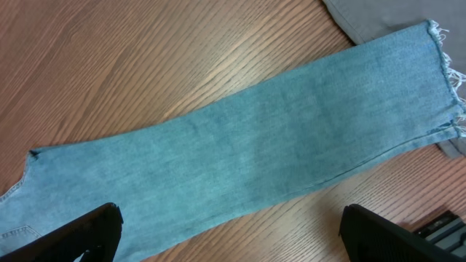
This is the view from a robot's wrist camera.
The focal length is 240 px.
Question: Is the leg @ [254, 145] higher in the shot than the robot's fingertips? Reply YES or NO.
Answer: YES.

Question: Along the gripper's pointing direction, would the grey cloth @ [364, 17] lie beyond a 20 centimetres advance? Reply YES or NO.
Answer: YES

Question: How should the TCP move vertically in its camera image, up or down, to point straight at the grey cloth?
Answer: The answer is up.

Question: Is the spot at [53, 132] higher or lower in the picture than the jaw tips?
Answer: In the picture, the spot at [53, 132] appears higher than the jaw tips.

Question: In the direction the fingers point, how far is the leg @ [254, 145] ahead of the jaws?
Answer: About 24.2 centimetres.

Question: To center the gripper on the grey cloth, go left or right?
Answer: Right!

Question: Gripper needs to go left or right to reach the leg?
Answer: It's right for the leg.

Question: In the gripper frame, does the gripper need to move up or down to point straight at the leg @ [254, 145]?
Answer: The gripper should go down.

